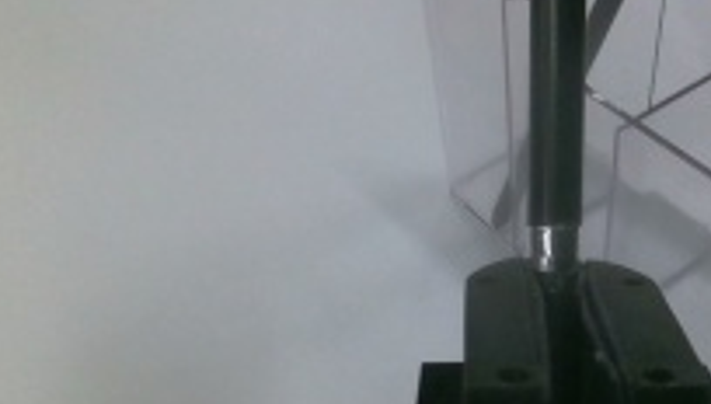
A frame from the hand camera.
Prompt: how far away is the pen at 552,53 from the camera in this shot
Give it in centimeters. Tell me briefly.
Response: The z-distance from the camera to the pen at 552,53 is 8.7 centimeters.

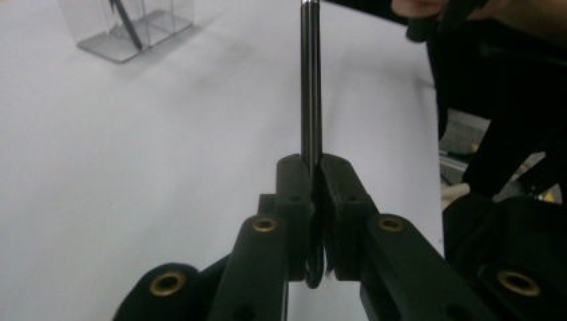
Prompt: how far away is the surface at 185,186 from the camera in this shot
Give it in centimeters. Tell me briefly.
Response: The z-distance from the camera to the surface at 185,186 is 20.5 centimeters.

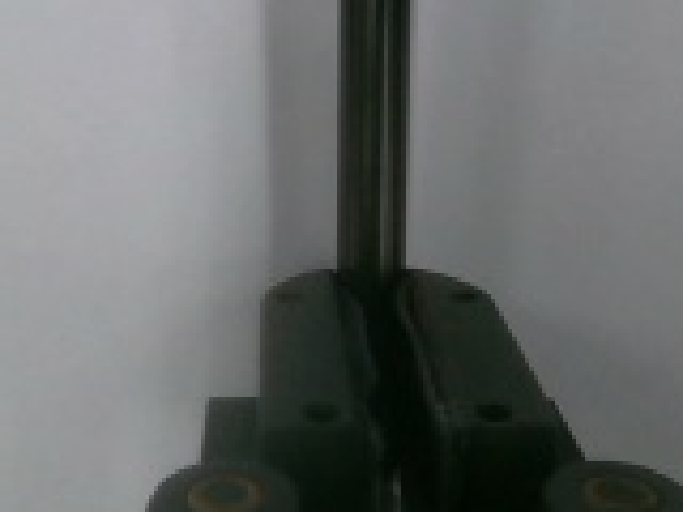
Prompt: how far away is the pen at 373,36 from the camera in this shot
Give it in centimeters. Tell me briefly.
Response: The z-distance from the camera to the pen at 373,36 is 8.5 centimeters.

